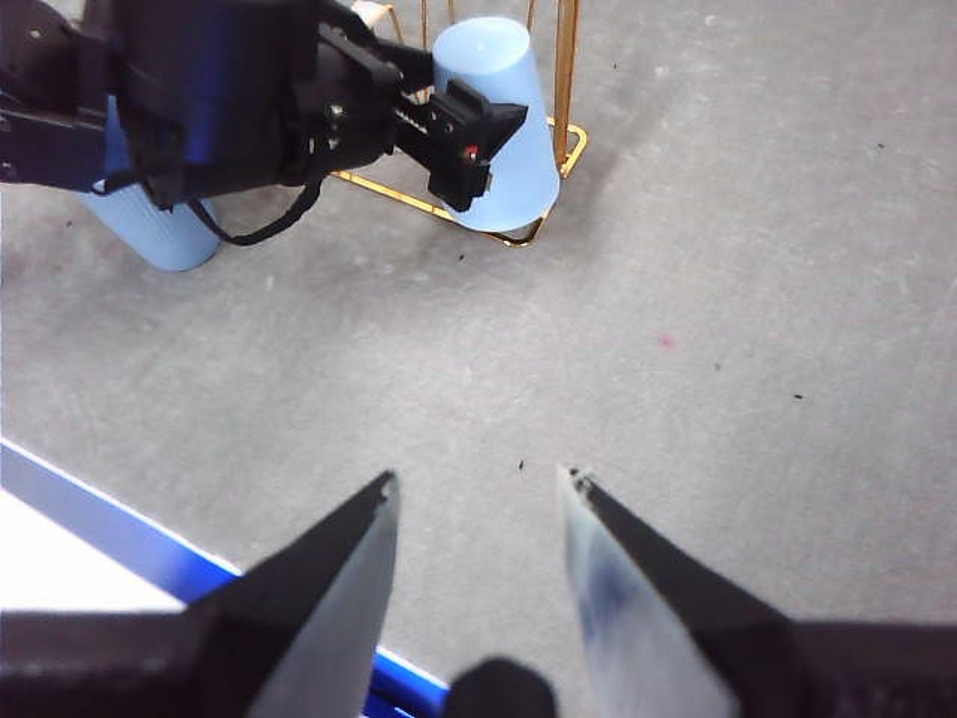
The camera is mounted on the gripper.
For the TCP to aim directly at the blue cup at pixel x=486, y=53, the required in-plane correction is 1 millimeter to the left and 94 millimeters up.
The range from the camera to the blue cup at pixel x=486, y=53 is 381 millimeters.
